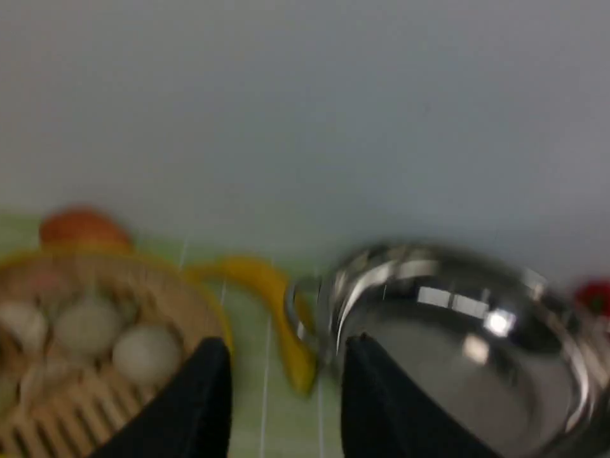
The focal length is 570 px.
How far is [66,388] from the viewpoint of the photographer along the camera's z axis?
35.7 centimetres

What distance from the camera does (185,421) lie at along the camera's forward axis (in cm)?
8.1

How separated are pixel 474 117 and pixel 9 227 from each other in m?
0.412

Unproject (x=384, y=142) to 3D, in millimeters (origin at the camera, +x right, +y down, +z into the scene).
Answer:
(66, -73, 487)

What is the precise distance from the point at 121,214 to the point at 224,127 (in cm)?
13.9

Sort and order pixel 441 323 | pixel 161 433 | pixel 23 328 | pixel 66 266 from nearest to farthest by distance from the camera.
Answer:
pixel 161 433 → pixel 23 328 → pixel 66 266 → pixel 441 323

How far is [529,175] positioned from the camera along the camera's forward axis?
513 mm

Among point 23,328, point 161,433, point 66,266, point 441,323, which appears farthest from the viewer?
point 441,323

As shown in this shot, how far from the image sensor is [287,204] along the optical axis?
0.527m

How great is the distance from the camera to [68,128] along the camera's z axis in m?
0.474

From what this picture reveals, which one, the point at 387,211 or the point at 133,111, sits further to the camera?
the point at 387,211

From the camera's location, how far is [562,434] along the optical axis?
1.315 ft

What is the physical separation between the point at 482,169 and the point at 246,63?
22.2cm

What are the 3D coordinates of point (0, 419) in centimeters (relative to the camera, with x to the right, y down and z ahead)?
(-18.0, 11.3, 33.2)

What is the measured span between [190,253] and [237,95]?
161 millimetres

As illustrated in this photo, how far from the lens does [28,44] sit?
0.432 meters

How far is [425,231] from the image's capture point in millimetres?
551

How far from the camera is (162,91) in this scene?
0.455 metres

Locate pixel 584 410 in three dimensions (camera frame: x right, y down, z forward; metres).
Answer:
(0.196, 0.128, 0.413)

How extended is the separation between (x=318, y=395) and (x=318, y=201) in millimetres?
173

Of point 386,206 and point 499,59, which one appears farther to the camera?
point 386,206

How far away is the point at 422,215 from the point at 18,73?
14.32 inches
